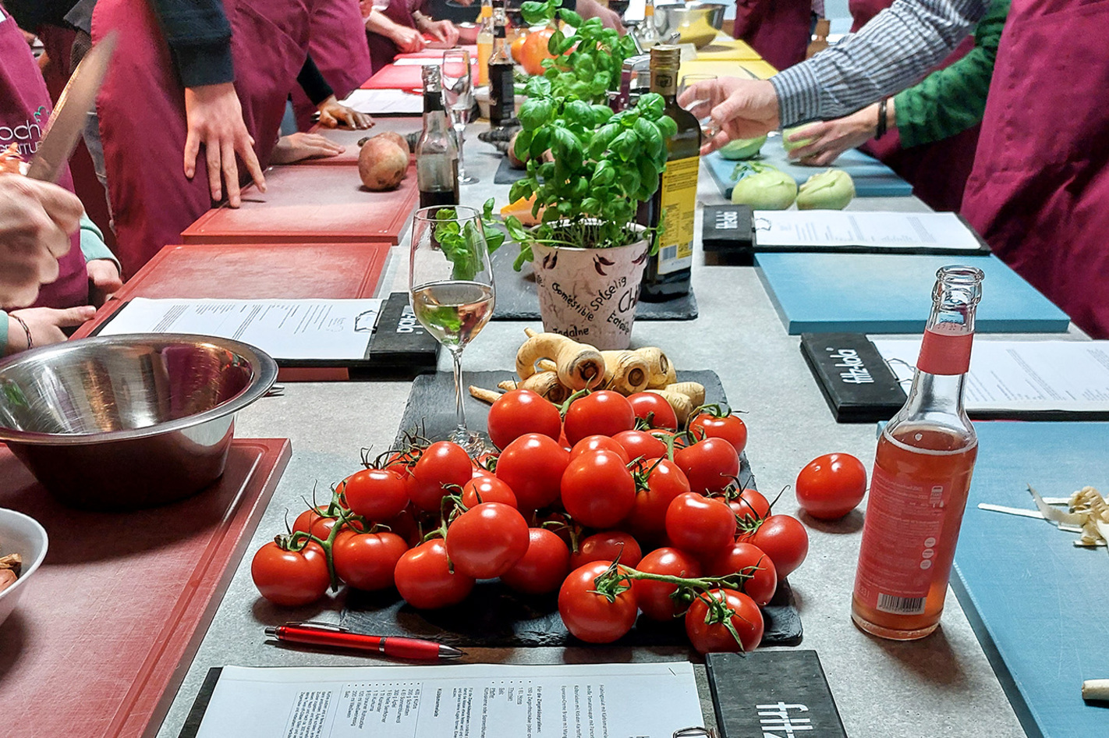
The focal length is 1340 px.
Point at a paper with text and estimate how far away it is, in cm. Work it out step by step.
Position in the image: (260, 324)
Endpoints: (115, 315), (373, 331)
Apparent size = sqrt((373 - 115)^2 + (331 - 315)^2) = 258 px
Real size ≈ 27.3 cm
Depth = focal length * real size / apparent size = 1340 * 27.3 / 258 = 141.8 cm
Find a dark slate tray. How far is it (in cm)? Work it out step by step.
Position in the image: (494, 597)
Endpoints: (352, 590), (798, 614)
Apparent size = sqrt((798 - 352)^2 + (614 - 590)^2) = 447 px
Real size ≈ 31.7 cm
Depth = focal length * real size / apparent size = 1340 * 31.7 / 447 = 95.0 cm
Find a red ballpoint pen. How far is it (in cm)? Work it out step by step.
Position in the image: (359, 640)
Endpoints: (266, 629), (462, 654)
Apparent size = sqrt((462 - 266)^2 + (654 - 629)^2) = 198 px
Real size ≈ 13.5 cm
Depth = focal length * real size / apparent size = 1340 * 13.5 / 198 = 91.4 cm
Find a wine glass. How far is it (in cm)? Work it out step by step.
Position in the image: (452, 289)
Endpoints: (444, 205), (470, 454)
Apparent size = sqrt((470 - 444)^2 + (454 - 205)^2) = 250 px
Real size ≈ 20.6 cm
Depth = focal length * real size / apparent size = 1340 * 20.6 / 250 = 110.4 cm
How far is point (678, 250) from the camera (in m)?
1.482
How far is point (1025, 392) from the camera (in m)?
1.244
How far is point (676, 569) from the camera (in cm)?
91.1
